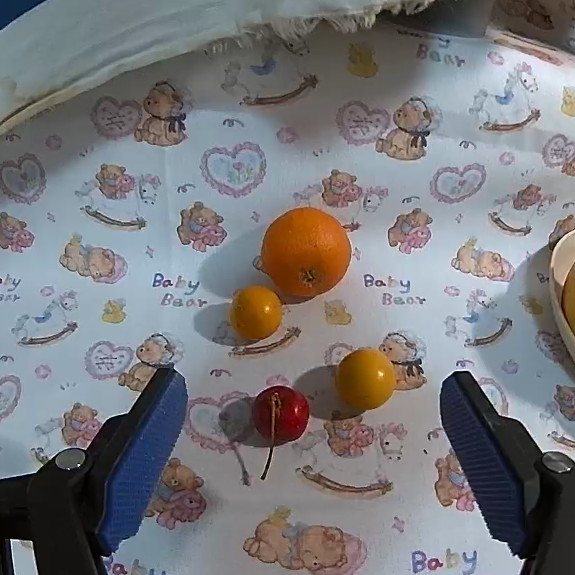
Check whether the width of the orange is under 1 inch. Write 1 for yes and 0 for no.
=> 0
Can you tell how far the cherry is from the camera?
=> 6.9 inches
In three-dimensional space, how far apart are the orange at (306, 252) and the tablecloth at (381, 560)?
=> 6.1 inches
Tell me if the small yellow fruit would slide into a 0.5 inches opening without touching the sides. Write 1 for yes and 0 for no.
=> 0
